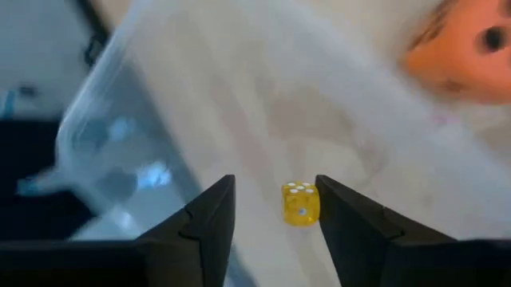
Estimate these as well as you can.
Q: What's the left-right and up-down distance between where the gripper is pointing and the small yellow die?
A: Translate 0.007 m right and 0.000 m down.
